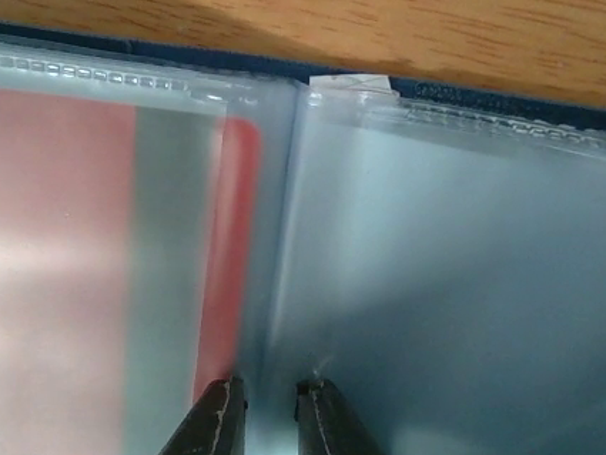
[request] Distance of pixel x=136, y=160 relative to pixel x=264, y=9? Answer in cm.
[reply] Looks like 3.0 cm.
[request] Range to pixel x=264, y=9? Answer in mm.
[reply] Roughly 83 mm.
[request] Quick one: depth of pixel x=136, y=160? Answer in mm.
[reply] Close to 81 mm.
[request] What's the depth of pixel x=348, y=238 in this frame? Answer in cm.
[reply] The camera is 8.2 cm from pixel x=348, y=238.
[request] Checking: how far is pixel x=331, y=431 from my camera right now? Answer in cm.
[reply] Depth: 7.3 cm.
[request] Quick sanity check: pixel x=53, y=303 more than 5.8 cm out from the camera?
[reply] Yes
